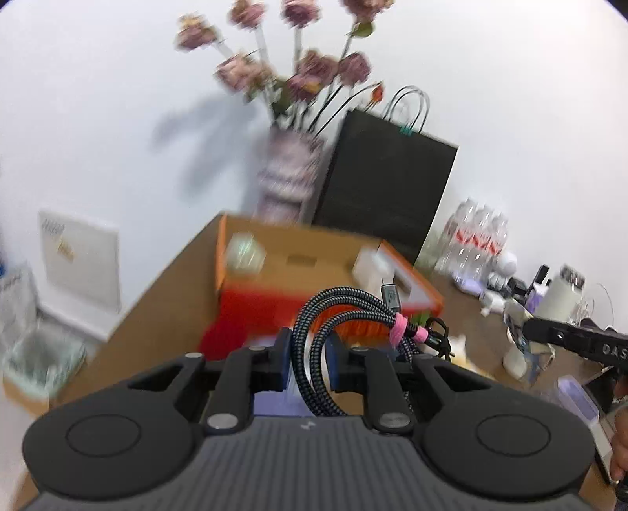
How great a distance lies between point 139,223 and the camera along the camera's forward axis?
76.4 cm

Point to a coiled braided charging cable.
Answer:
(314, 334)

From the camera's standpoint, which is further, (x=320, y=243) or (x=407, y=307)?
(x=320, y=243)

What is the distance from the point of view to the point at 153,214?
752mm

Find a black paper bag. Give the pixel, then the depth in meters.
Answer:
(389, 185), 0.608 meters

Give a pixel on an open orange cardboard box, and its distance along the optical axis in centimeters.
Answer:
(326, 256), 57.9 centimeters

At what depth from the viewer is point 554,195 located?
682 millimetres

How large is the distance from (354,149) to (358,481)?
0.61 meters

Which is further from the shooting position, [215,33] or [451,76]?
[451,76]

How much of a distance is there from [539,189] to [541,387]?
1.999ft

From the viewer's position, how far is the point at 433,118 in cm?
62.6

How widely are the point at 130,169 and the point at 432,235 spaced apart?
2.847 feet

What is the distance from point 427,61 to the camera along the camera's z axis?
1.840 ft

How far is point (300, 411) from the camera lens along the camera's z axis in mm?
259

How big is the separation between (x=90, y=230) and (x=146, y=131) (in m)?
0.39

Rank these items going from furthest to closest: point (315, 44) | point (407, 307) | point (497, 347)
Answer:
1. point (315, 44)
2. point (497, 347)
3. point (407, 307)

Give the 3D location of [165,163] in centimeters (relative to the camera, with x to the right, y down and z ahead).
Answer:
(-39.1, -26.9, 69.2)

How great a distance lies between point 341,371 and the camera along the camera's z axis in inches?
3.74

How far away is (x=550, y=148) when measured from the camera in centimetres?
62.2

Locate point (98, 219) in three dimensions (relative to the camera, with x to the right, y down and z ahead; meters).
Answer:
(-0.678, -0.138, 0.754)
